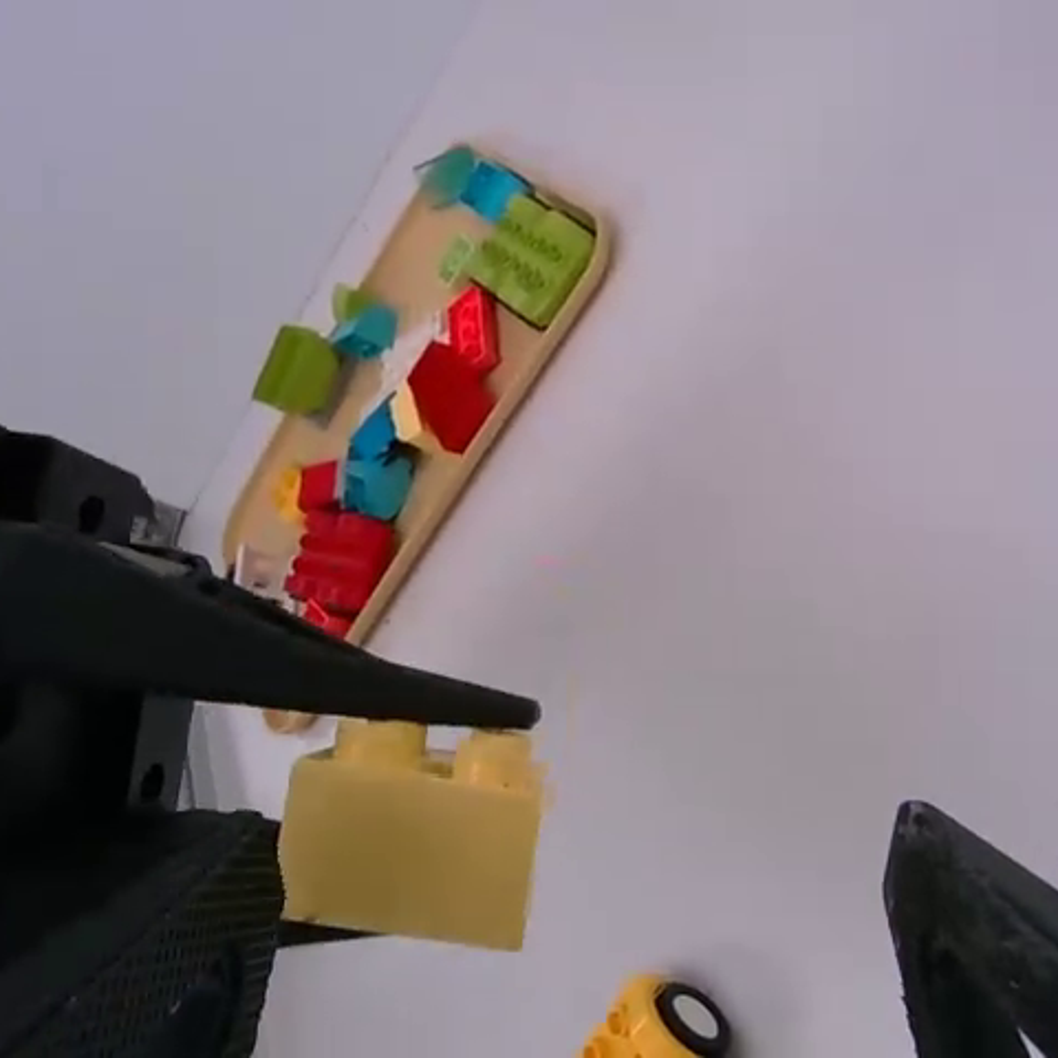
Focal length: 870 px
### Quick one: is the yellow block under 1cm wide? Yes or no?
No

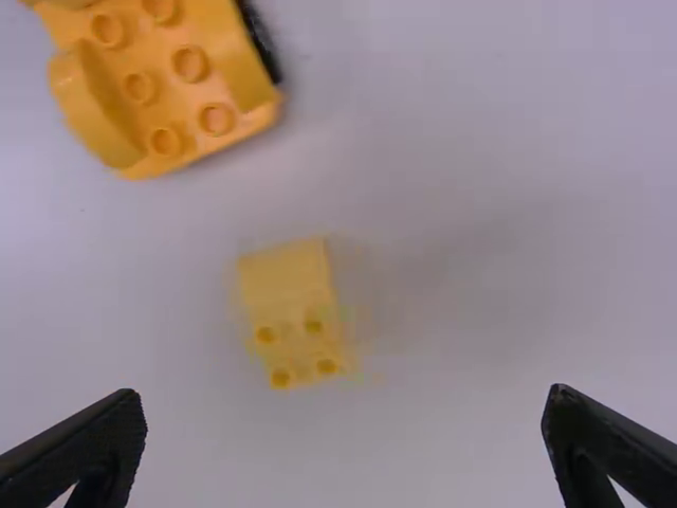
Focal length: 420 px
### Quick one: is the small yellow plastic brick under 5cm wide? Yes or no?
Yes

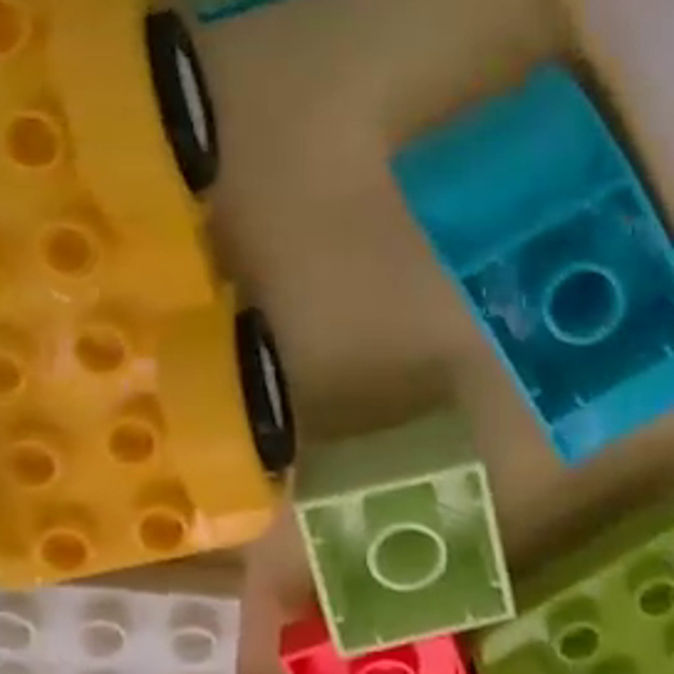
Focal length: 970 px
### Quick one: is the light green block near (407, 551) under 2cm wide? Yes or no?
No

